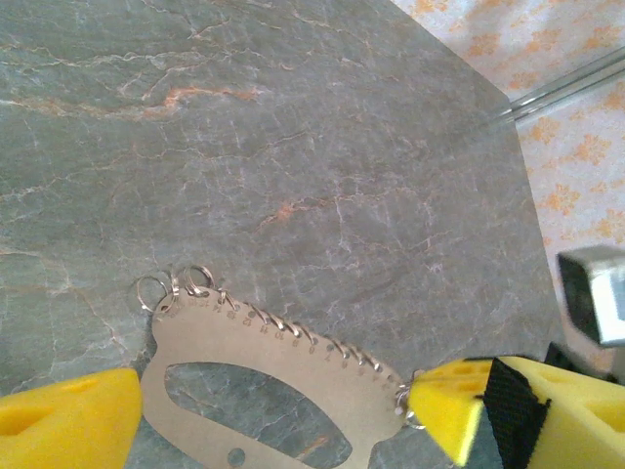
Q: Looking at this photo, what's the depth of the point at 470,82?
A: 0.631 m
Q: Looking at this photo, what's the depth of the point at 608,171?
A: 0.643 m
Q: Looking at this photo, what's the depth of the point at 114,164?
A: 0.227 m
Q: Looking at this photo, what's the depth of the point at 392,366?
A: 0.337 m
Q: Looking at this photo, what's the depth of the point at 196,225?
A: 0.251 m
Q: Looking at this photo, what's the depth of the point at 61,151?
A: 0.210 m
